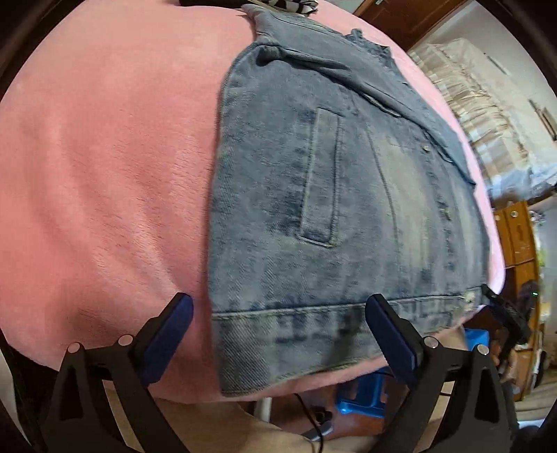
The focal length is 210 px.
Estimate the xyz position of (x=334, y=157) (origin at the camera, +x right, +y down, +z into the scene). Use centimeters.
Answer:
(4.1, -5.8, 14.5)

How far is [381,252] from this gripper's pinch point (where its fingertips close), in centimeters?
7.8

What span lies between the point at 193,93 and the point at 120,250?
4.42 inches

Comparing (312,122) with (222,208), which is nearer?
(222,208)

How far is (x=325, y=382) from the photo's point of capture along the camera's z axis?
119 millimetres

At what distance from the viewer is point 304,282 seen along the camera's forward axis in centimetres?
11.2

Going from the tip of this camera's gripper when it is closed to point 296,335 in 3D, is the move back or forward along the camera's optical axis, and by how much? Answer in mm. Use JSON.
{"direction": "back", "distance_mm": 28}

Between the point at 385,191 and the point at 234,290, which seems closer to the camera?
the point at 234,290

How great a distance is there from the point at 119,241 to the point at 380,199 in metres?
0.176

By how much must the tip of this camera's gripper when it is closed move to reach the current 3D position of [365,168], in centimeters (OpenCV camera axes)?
(7.1, -9.0, 2.6)

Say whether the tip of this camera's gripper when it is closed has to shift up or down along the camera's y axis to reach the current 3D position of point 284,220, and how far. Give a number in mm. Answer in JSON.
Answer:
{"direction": "up", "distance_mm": 44}

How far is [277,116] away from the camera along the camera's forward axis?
13.7 centimetres

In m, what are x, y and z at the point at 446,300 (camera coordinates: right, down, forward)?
(0.184, 0.069, 0.172)

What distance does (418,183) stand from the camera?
0.192 metres

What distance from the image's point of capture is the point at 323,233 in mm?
124

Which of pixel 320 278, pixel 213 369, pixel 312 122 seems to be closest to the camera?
pixel 213 369

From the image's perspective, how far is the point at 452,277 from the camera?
7.27 inches

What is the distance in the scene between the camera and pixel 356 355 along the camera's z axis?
115mm

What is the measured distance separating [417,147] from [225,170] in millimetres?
261

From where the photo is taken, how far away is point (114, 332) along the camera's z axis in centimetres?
7.4

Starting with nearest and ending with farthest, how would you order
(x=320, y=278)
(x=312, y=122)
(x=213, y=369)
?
1. (x=213, y=369)
2. (x=320, y=278)
3. (x=312, y=122)

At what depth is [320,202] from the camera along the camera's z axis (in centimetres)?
12.9

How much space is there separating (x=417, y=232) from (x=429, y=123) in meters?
0.331

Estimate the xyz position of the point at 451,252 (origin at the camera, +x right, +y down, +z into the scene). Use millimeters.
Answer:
(209, 19, 194)

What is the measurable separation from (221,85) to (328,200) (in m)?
0.117

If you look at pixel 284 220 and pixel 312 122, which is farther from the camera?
pixel 312 122

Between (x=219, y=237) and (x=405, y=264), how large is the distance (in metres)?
0.141
